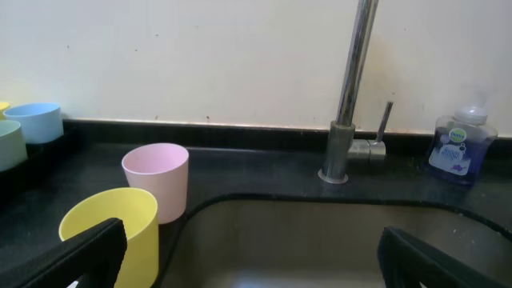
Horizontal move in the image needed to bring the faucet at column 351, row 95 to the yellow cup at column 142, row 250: left.
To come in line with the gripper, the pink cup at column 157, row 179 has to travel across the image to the right.
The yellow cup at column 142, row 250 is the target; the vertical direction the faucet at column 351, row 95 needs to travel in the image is down.
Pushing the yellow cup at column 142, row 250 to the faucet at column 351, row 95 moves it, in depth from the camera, farther
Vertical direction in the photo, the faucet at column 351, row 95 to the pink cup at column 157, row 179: down.
